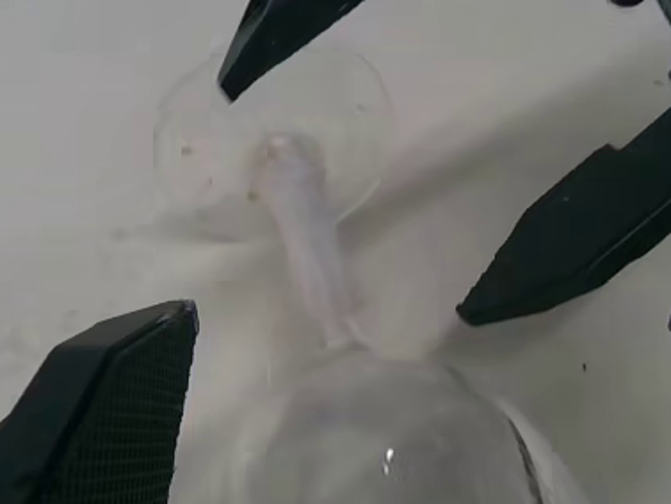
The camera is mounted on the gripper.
From where the picture was taken, the spot at x=89, y=239 is about 223 mm away.
Weighing the spot at x=187, y=314 against the spot at x=253, y=72 for camera distance, the nearer is the spot at x=187, y=314.
The depth at the spot at x=559, y=285 is 137 mm.
The camera is separated from the spot at x=271, y=323 by 207 mm.
Weighing the spot at x=582, y=228 against the spot at x=105, y=460 for camera distance, the nearer is the spot at x=105, y=460.
